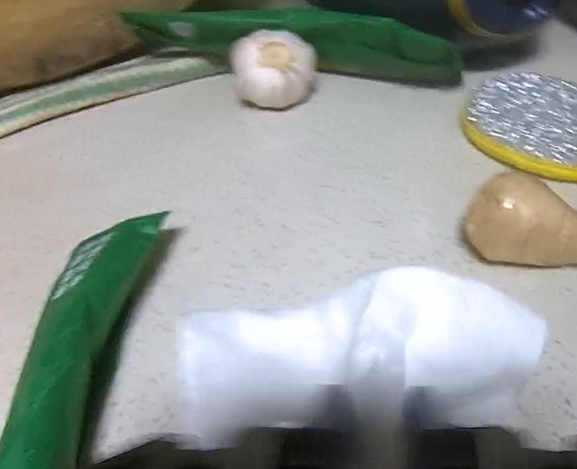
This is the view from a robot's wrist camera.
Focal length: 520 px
1. What's the depth to the spot at pixel (x=559, y=235) (centimetres)? Number only.
19.1
2. Answer this for the image: the spot at pixel (x=293, y=245) closer to the camera than the spot at pixel (x=1, y=50)?
yes
3. distance camera the spot at pixel (x=109, y=426)
Report lengths in centimetres. Number only.
17.6
